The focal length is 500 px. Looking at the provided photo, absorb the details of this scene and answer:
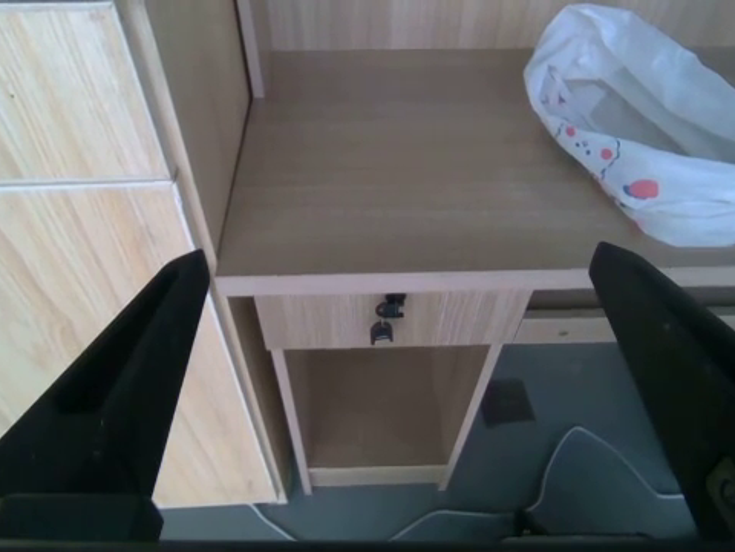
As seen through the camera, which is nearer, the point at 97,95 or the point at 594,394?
the point at 97,95

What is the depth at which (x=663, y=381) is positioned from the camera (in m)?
0.101

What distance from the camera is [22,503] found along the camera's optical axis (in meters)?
0.064

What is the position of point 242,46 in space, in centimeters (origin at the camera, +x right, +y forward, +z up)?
(-16.0, 63.8, 29.2)

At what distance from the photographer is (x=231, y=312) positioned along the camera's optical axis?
535mm

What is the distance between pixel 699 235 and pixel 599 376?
779mm

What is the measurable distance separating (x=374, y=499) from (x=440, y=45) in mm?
862

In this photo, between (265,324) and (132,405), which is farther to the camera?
(265,324)

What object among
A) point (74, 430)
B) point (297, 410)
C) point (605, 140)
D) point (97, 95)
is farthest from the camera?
point (297, 410)

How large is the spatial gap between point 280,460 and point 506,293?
0.562m

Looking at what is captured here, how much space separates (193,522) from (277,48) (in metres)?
0.907

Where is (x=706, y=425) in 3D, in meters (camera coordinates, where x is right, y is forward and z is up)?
(0.059, 0.088, -0.026)

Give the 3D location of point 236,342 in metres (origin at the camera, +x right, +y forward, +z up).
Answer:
(-0.151, 0.571, -0.078)

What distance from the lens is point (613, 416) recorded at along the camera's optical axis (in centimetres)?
114.4

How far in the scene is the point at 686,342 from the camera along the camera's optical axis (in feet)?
0.312

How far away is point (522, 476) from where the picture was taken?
105.9cm

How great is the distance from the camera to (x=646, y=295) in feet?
0.353

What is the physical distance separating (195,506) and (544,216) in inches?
35.41

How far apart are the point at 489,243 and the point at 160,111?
329 mm

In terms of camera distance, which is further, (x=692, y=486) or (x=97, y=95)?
(x=97, y=95)

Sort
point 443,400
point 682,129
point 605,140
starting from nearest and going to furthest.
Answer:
point 605,140 → point 682,129 → point 443,400

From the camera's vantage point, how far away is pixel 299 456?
86.9 cm

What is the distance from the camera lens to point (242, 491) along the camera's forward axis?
2.964ft
